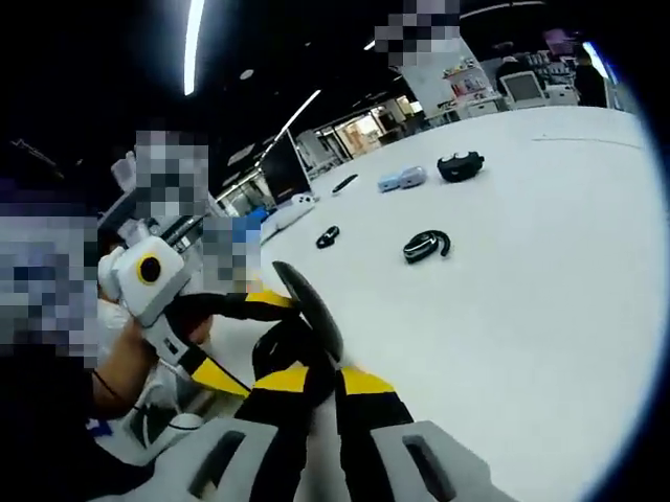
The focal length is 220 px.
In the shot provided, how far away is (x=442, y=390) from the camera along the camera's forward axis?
0.085m

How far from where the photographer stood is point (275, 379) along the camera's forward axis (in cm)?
8.5

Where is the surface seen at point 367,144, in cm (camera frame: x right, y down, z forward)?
(102.3, -300.4, 490.2)

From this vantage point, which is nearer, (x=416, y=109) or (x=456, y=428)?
(x=456, y=428)

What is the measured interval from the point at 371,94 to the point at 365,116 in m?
0.666

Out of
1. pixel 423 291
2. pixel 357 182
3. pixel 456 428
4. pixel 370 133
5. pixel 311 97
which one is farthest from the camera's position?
pixel 370 133

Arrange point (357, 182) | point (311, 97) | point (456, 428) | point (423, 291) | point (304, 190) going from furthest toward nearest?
point (311, 97), point (304, 190), point (357, 182), point (423, 291), point (456, 428)

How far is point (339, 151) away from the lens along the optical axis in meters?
4.973

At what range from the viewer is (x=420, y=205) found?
263mm

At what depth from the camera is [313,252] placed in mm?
334

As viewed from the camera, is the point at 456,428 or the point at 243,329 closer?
the point at 456,428

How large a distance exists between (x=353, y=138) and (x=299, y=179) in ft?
16.755

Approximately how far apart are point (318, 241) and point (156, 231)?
7.022 ft

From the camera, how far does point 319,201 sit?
67.3cm

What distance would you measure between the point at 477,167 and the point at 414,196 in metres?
0.109

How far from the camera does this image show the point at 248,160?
4972mm

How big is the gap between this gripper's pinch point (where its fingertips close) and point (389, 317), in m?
0.043

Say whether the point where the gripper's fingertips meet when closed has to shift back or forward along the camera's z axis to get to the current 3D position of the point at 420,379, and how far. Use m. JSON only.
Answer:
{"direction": "back", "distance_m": 0.030}

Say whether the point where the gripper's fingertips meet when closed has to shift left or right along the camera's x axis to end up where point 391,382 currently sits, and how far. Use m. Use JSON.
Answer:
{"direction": "right", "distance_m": 0.024}

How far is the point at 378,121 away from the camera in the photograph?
4653mm

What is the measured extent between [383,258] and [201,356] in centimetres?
18.4

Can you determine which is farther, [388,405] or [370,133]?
[370,133]

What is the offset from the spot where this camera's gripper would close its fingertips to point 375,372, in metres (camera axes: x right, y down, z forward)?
(0.017, 0.009, -0.010)

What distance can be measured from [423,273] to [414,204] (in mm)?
150

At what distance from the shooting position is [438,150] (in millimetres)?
464

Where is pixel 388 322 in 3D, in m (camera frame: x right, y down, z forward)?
(0.043, 0.040, 0.145)

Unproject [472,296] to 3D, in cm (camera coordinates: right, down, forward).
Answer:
(9.2, 2.0, 11.8)
